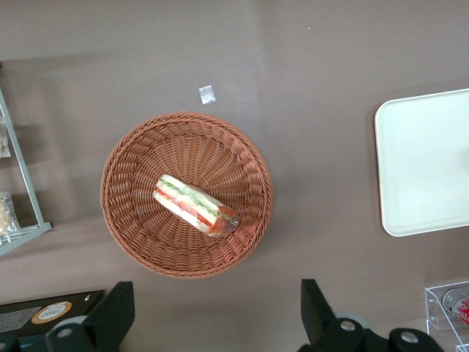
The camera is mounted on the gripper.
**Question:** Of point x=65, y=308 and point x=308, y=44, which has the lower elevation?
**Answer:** point x=308, y=44

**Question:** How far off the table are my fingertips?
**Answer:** 0.383 m

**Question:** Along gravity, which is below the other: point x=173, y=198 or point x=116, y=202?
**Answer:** point x=116, y=202

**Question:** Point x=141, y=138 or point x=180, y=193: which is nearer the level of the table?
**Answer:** point x=141, y=138

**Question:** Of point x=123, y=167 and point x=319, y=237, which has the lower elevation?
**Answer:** point x=319, y=237

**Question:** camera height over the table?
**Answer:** 0.537 m

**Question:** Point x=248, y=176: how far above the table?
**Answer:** 0.021 m

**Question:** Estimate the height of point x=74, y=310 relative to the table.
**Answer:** 0.068 m

